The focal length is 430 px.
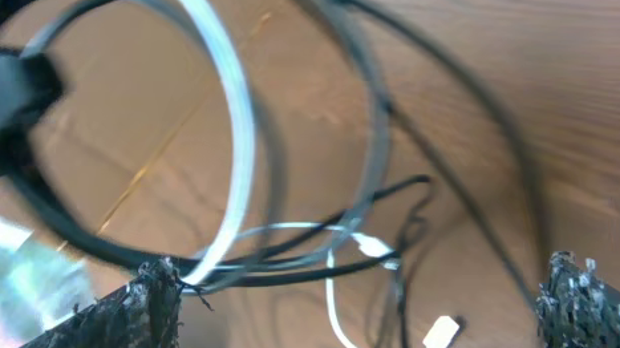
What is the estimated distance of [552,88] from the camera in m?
0.379

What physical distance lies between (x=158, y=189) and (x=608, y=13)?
0.779 m

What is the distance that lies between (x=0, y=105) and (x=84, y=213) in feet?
2.822

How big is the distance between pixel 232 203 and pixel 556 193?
448mm

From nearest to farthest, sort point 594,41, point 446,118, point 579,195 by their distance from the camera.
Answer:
point 579,195 → point 594,41 → point 446,118

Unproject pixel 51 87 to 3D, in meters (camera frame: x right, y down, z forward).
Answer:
(-0.094, -0.032, 0.164)

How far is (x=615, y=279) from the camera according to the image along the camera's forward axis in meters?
0.272

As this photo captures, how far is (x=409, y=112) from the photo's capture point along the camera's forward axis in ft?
1.628

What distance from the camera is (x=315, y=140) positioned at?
59.5 centimetres

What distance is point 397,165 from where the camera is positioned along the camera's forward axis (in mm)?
464

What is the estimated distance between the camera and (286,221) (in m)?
0.544

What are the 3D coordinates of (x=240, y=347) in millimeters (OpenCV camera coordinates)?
(-72, 185, 481)

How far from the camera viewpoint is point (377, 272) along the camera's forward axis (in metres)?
0.408

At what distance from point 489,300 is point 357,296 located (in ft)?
0.419

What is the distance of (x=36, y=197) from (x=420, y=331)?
28.3 centimetres

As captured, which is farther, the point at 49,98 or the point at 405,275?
the point at 405,275

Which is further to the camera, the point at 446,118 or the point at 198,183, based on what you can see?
the point at 198,183

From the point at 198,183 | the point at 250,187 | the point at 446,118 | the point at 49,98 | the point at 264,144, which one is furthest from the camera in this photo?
the point at 198,183

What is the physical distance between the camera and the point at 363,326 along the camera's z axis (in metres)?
0.390

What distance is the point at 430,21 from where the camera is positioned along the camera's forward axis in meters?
0.561

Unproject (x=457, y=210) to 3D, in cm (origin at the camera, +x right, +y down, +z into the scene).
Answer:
(13.4, 3.3, 38.3)

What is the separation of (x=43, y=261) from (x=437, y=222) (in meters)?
0.859

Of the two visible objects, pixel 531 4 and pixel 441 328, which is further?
pixel 531 4
